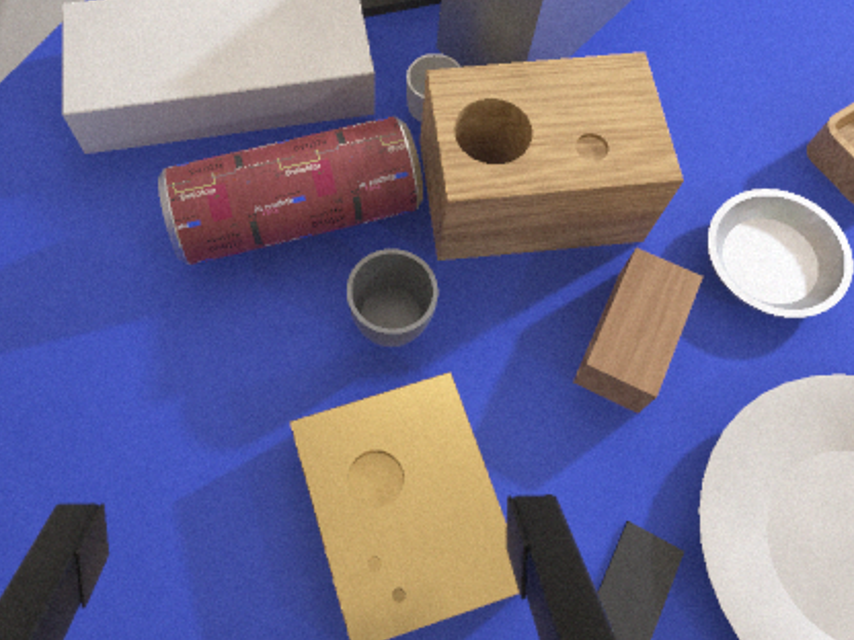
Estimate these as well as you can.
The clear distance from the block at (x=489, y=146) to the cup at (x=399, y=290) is 20 millimetres.
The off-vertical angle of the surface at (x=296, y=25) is 90°.
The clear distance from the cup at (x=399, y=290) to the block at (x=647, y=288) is 78 millimetres.
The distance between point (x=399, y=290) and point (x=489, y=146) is 96 millimetres.
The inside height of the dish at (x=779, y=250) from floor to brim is 12 millimetres.
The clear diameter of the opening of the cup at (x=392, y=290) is 40 millimetres.
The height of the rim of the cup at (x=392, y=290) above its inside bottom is 34 millimetres.
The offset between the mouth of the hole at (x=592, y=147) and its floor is 3 millimetres.
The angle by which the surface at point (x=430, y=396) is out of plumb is 90°.
